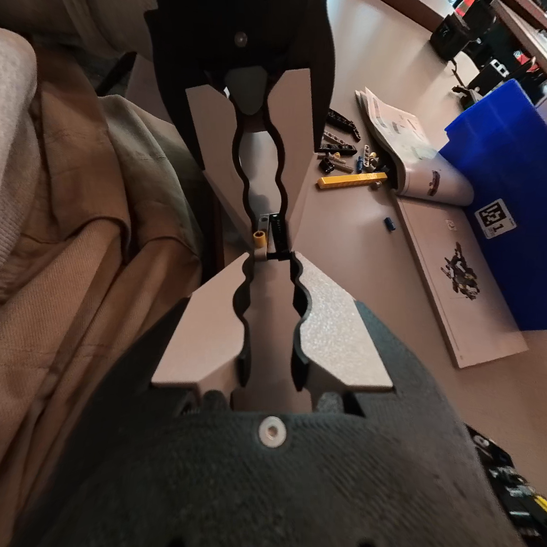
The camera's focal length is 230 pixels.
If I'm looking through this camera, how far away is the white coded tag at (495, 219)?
It's about 11.0 in away.
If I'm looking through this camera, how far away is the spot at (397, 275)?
It's about 8.9 in away.
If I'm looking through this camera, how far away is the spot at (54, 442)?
It's about 4.2 in away.
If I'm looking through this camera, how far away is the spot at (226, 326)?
It's about 3.2 in away.
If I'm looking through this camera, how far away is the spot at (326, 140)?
It's about 10.4 in away.
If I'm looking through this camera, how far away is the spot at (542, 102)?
It's about 9.7 in away.
